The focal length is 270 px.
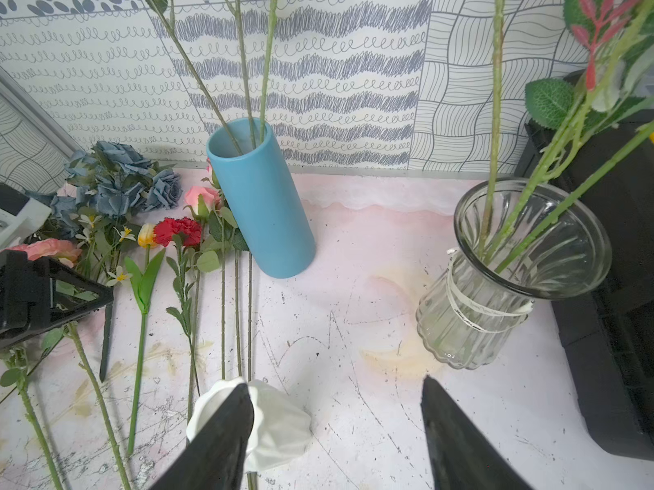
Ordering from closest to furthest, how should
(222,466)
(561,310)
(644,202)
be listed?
(222,466)
(644,202)
(561,310)

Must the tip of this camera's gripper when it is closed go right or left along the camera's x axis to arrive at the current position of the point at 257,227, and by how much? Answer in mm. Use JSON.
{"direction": "left", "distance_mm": 87}

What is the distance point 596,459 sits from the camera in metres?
0.28

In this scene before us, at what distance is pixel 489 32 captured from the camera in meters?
0.36

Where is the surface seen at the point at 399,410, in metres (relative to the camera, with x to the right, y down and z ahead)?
(0.088, 0.185, 0.329)

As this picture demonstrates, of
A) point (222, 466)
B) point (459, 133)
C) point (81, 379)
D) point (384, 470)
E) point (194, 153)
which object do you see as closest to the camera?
point (222, 466)

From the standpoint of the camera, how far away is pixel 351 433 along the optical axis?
0.32 metres

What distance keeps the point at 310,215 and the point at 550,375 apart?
1.309ft

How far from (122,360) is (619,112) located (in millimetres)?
582

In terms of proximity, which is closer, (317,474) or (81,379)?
(317,474)

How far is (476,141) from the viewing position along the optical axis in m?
0.48

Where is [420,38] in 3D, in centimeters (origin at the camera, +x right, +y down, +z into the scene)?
(13.1, -26.8, 37.4)

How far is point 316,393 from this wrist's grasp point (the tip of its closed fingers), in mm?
283

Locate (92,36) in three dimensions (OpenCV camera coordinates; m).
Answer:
(-0.392, -0.326, 0.461)

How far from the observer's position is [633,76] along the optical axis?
6.02 inches

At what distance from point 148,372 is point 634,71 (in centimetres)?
55.1

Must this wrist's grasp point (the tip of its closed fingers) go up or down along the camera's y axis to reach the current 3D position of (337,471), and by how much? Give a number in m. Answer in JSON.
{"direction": "down", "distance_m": 0.184}

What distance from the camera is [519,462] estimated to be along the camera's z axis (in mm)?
291

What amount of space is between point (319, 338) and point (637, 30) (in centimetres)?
37.5

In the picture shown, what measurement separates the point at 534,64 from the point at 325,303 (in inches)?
17.12

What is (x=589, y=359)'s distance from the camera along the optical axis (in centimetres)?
28.6

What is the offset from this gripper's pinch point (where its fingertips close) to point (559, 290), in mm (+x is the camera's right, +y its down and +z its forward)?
(145, -22, 75)

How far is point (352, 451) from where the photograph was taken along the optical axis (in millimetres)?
315

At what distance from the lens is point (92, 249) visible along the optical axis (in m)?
0.48

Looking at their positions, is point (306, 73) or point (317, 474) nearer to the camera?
point (317, 474)

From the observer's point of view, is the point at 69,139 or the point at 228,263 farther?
the point at 69,139

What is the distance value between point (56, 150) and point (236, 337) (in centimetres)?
67.0
